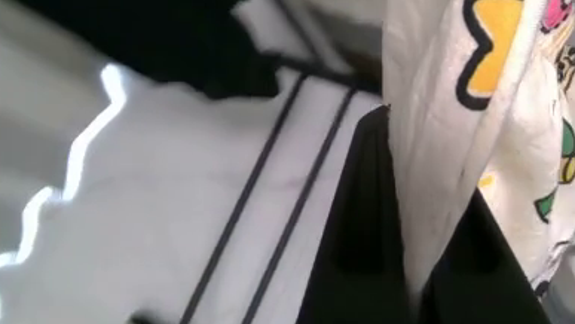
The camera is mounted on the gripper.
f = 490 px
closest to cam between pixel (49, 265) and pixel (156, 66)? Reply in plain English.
Pretty sure it's pixel (156, 66).
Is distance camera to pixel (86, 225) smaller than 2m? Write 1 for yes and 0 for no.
1
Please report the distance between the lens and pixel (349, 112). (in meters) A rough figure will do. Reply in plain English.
Looks like 1.2m.
